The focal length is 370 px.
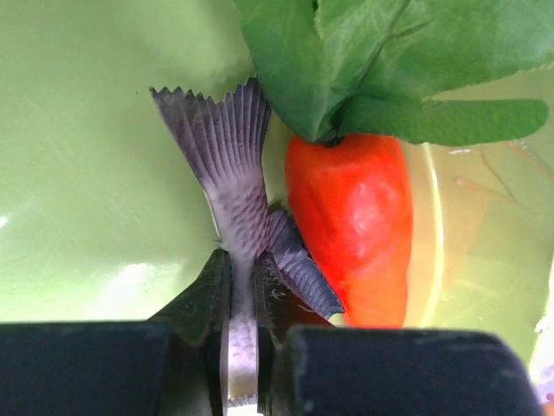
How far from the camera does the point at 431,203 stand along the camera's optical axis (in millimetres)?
140

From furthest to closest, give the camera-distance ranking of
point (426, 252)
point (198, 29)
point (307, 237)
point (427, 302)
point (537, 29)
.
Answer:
point (427, 302) → point (426, 252) → point (307, 237) → point (198, 29) → point (537, 29)

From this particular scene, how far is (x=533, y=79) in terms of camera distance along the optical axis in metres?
0.087

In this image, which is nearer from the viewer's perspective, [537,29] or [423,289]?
[537,29]

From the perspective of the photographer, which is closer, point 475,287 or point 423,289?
point 475,287

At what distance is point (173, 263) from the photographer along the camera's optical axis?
5.56 inches

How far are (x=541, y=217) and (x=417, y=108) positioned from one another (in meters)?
0.054

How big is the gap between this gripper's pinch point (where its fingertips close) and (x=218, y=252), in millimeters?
19

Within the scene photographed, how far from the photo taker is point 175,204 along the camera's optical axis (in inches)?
5.13

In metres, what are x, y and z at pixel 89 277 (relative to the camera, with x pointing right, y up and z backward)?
(-0.067, -0.025, -0.127)

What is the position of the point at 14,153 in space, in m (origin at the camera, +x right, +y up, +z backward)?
(-0.075, 0.015, -0.099)

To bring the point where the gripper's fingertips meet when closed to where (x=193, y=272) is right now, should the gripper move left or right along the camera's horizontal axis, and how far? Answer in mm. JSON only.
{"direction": "left", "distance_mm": 20}

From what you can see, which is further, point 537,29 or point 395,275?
point 395,275

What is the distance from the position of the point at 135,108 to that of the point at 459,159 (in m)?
0.099

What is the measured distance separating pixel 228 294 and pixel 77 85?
0.072 meters

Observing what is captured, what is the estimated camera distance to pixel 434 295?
0.175 metres

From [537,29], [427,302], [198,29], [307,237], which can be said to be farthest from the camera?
[427,302]

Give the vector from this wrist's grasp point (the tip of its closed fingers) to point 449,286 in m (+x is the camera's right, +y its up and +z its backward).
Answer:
(0.087, -0.013, -0.014)

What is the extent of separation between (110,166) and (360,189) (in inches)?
3.07

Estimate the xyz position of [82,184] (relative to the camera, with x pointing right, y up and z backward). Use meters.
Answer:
(-0.061, 0.008, -0.112)

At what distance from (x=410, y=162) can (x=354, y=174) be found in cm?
2.9

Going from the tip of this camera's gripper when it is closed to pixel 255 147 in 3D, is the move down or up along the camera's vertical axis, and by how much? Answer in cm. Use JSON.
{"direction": "up", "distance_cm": 4.0}

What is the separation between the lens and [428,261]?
0.162m

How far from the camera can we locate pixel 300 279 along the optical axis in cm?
14.0

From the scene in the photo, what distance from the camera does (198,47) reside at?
10.9 cm

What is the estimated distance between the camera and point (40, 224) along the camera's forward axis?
111 millimetres
